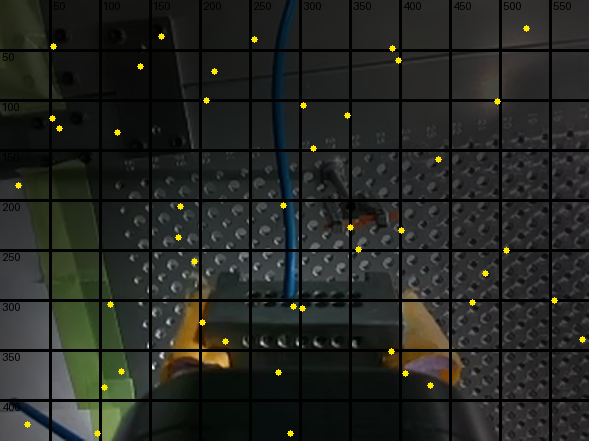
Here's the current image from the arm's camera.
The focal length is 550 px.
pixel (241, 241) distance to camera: 456mm
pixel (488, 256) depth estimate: 467mm
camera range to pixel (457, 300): 478mm
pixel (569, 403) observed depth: 503mm
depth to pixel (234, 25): 417mm
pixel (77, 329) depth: 470mm
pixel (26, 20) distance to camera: 410mm
